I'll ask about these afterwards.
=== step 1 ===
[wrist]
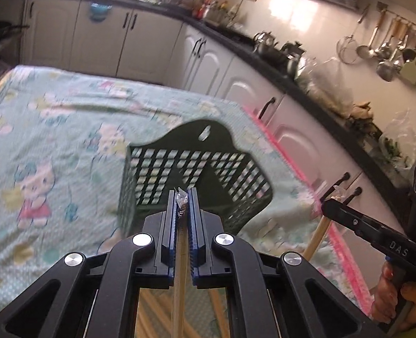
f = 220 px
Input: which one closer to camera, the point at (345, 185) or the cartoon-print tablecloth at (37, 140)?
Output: Depth-wise, of the point at (345, 185) and the cartoon-print tablecloth at (37, 140), the nearer is the cartoon-print tablecloth at (37, 140).
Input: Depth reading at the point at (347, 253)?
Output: Relative to the camera, the point at (347, 253) sits at a depth of 43 centimeters.
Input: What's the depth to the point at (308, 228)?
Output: Looking through the camera, the point at (308, 228) is about 44 centimeters away.
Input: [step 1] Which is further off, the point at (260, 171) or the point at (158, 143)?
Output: From the camera's viewpoint, the farther of the point at (260, 171) and the point at (158, 143) is the point at (260, 171).
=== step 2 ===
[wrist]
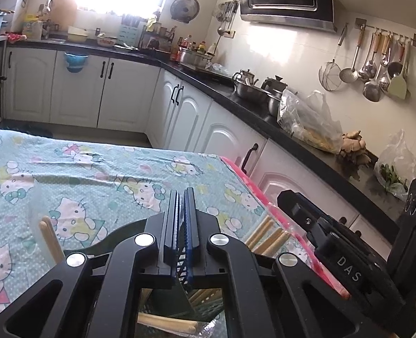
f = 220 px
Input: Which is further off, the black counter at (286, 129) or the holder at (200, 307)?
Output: In this photo, of the black counter at (286, 129) and the holder at (200, 307), the more distant one is the black counter.
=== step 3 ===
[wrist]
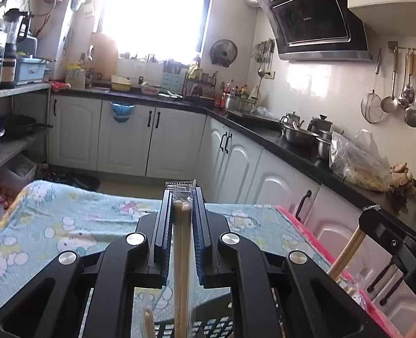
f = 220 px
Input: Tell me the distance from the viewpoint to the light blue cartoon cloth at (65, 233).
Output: From the lens, the light blue cartoon cloth at (65, 233) is about 37 centimeters away.
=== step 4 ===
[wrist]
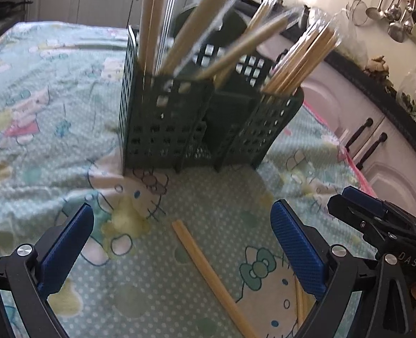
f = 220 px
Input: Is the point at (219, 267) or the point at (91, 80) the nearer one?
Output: Of the point at (219, 267) and the point at (91, 80), the shallower in depth is the point at (219, 267).
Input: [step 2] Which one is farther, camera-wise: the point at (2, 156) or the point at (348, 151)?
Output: Of the point at (2, 156) and the point at (348, 151), the more remote from the camera is the point at (348, 151).
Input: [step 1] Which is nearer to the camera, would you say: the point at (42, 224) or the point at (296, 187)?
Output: Of the point at (42, 224) and the point at (296, 187), nearest the camera position is the point at (42, 224).
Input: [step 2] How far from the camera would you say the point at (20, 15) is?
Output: The camera is separated from the point at (20, 15) by 98 centimeters.
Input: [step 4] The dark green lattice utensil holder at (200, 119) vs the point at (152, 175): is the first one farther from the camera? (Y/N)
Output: N
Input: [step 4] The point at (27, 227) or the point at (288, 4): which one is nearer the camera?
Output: Between the point at (27, 227) and the point at (288, 4), the one that comes first in depth is the point at (27, 227).
